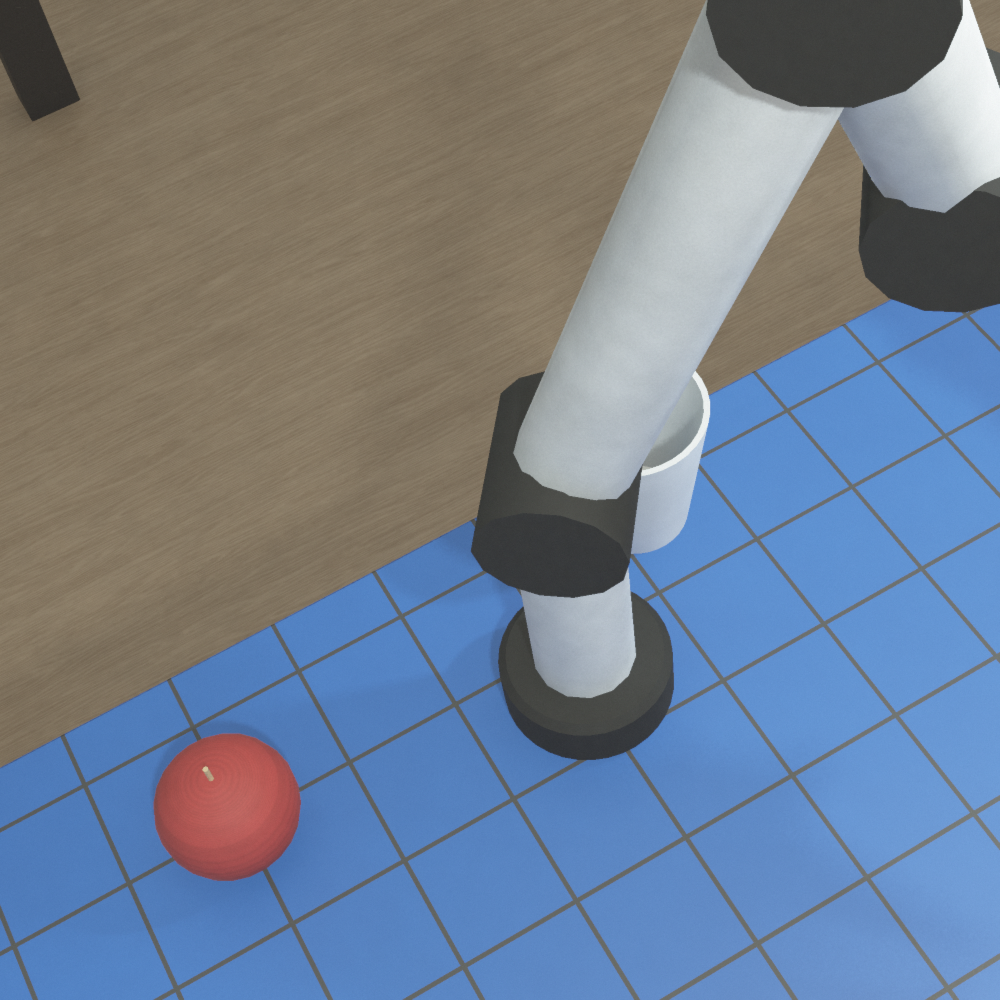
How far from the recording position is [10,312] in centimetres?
205.5

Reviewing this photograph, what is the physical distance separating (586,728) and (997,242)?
314 millimetres

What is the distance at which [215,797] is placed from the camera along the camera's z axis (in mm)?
763

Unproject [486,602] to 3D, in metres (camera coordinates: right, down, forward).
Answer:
(-0.007, 0.052, 0.875)

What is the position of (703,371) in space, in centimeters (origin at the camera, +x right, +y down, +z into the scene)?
(22.5, -14.2, 189.5)

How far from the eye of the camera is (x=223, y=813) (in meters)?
0.761

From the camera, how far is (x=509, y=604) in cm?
87.3

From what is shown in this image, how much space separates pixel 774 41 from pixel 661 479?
385 mm

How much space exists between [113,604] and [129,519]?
4.21 inches

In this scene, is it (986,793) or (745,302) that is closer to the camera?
(986,793)

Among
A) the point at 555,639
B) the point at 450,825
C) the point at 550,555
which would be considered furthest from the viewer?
the point at 450,825

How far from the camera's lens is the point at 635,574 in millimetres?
875

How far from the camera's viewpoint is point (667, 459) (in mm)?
892

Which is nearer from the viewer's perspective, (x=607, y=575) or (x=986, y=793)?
(x=607, y=575)

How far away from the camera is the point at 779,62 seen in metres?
0.448

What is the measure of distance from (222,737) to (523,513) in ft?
0.719

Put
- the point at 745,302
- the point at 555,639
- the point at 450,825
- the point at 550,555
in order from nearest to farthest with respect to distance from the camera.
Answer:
the point at 550,555 → the point at 555,639 → the point at 450,825 → the point at 745,302

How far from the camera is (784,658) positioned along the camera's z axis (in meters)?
0.840

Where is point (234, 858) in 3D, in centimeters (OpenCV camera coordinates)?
(-11.9, 16.1, 76.6)

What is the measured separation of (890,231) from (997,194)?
0.038 meters

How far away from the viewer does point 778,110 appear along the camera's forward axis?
476 millimetres

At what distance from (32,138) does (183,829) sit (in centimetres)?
164.7
